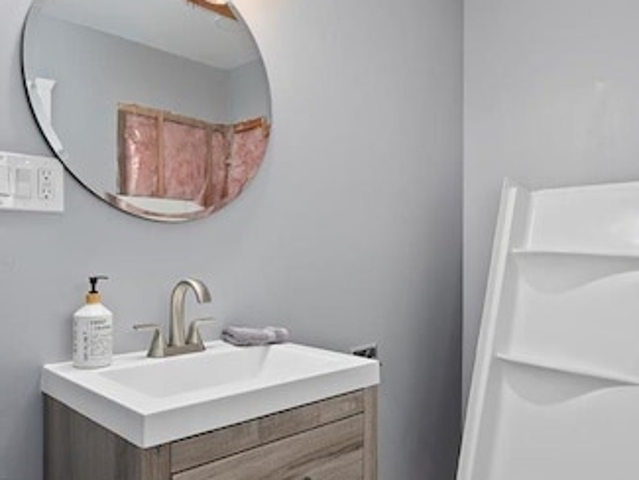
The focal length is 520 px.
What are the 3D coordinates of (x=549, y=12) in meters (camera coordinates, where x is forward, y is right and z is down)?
(2.37, 1.02, -1.01)

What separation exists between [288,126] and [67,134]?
28.8 inches

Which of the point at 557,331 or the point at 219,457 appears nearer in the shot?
the point at 219,457

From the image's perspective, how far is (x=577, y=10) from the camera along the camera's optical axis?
2299mm

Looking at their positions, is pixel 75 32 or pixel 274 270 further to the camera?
pixel 274 270

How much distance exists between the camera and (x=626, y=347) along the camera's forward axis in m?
1.76

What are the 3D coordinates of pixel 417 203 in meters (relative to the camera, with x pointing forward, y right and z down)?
(2.35, 0.44, -0.16)

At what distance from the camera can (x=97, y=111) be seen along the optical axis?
4.36 ft

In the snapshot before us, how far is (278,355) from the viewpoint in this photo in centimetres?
151

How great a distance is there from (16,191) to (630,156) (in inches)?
86.4

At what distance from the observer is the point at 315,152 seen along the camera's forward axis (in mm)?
1886

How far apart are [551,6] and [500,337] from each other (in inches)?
58.2

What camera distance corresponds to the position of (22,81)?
122 centimetres

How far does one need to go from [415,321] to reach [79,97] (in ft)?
5.32

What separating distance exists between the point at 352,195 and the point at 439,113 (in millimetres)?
750

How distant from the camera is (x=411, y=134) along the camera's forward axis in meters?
2.32

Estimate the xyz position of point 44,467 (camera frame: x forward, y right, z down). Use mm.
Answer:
(1222, -655, 541)

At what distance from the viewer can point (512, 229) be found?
2.12 m

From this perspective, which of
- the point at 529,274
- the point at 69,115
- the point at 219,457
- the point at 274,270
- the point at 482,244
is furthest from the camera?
the point at 482,244

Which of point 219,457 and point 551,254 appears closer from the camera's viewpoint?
point 219,457

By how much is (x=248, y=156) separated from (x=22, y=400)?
2.98 feet

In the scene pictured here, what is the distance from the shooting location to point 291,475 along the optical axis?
3.69 ft

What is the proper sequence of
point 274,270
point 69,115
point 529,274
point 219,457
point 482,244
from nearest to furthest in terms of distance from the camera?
point 219,457, point 69,115, point 274,270, point 529,274, point 482,244
